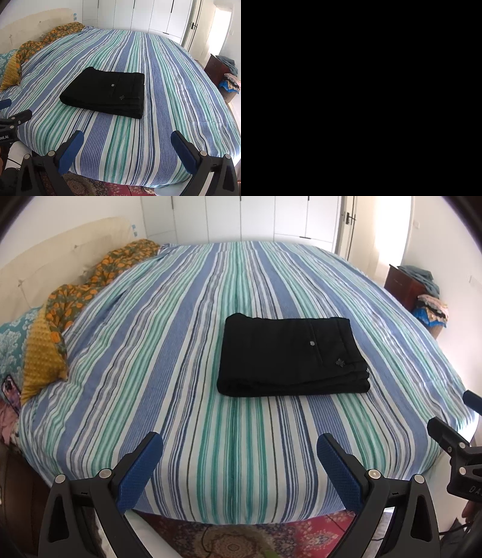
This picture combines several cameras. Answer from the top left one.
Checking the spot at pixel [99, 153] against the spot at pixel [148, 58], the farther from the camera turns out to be the spot at pixel [148, 58].
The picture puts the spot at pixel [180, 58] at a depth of 0.761 m.
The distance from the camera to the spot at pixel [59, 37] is 0.827 m.
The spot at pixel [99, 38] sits 0.986 m from the camera.
